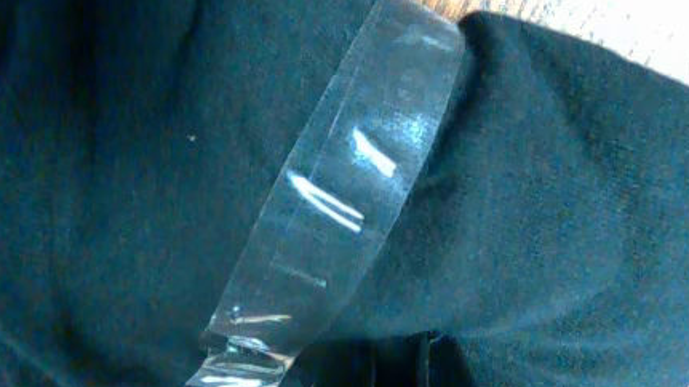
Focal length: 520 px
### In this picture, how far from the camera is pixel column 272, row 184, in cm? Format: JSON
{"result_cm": 7.2}

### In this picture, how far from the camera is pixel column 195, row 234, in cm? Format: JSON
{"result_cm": 7.6}

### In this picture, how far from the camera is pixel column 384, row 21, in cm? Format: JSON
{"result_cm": 6.7}

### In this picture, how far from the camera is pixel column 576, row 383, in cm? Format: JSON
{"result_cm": 9.4}

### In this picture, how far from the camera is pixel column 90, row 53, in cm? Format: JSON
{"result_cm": 6.9}

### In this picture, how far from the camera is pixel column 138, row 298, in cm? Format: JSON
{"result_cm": 8.2}

